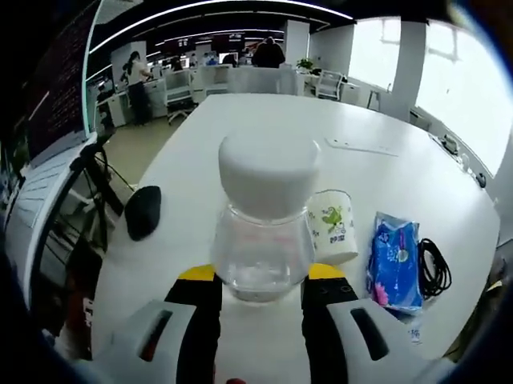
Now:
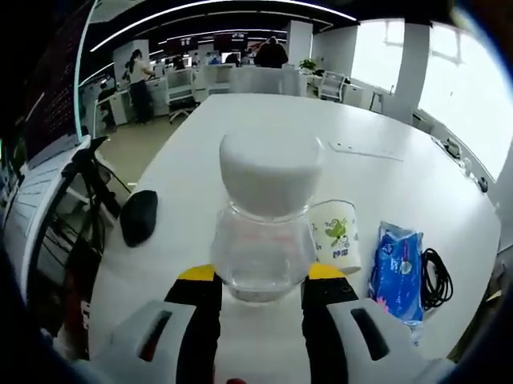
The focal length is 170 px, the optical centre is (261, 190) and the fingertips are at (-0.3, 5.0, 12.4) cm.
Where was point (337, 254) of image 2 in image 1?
[334, 240]
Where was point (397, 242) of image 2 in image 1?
[393, 232]
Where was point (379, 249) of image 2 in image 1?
[376, 237]
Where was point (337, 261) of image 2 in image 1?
[334, 246]
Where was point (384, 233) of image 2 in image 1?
[380, 222]
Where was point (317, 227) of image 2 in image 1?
[314, 215]
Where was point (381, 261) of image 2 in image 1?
[378, 249]
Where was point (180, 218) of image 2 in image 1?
[183, 213]
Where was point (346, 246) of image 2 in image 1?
[343, 232]
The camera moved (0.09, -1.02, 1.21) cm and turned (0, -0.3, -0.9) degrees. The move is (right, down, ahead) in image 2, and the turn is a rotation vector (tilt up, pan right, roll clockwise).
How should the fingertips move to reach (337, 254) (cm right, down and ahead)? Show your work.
Match in image 1: (334, 240)
Lens distortion: too large to triangulate
Depth ~ 14.5 cm
Right of the camera ~ 7.4 cm
Down from the camera ~ 6.2 cm
Offset = (right, down, depth) - fingertips = (7.4, 6.2, 14.5) - (-0.3, 5.0, 12.4) = (7.7, 1.2, 2.1) cm
Between the fingers? no
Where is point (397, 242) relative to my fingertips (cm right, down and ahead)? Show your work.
Match in image 1: (393, 232)
Lens distortion: too large to triangulate
Depth ~ 17.3 cm
Right of the camera ~ 19.1 cm
Down from the camera ~ 7.3 cm
Offset = (right, down, depth) - fingertips = (19.1, 7.3, 17.3) - (-0.3, 5.0, 12.4) = (19.4, 2.3, 4.9) cm
Between the fingers? no
